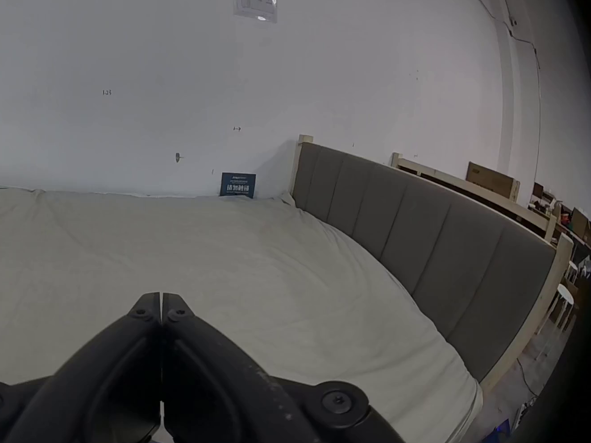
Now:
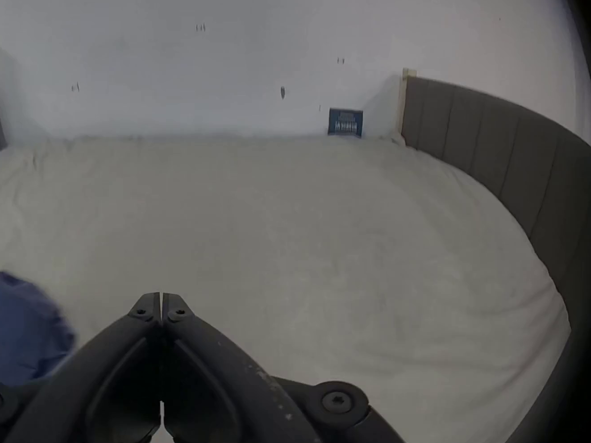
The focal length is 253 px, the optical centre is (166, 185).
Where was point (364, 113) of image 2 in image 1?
[257, 176]
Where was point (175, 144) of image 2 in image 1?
[70, 204]
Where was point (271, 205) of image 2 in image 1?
[134, 275]
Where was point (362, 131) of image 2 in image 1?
[253, 192]
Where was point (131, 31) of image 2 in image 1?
[44, 88]
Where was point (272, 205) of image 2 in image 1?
[135, 275]
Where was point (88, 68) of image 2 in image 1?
[1, 117]
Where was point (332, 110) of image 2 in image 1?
[225, 174]
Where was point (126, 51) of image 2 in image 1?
[37, 107]
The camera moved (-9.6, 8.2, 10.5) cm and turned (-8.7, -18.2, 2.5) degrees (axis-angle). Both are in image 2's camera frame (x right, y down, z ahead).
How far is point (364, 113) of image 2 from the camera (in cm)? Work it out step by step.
Match in image 1: (257, 176)
Lens distortion: too large to triangulate
Estimated depth ≈ 89.8 cm
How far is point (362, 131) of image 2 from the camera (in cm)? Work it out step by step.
Match in image 1: (253, 192)
Lens distortion: too large to triangulate
Estimated depth ≈ 93.1 cm
